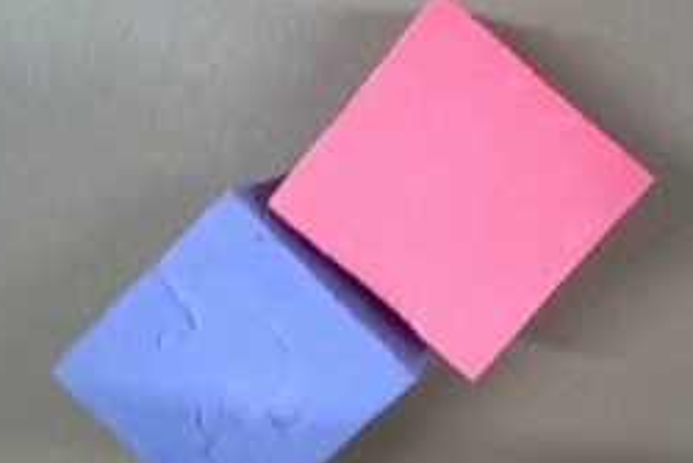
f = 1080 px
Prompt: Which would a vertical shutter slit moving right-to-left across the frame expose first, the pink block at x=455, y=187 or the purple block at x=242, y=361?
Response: the pink block

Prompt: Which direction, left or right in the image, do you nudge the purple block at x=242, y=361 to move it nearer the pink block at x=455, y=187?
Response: right

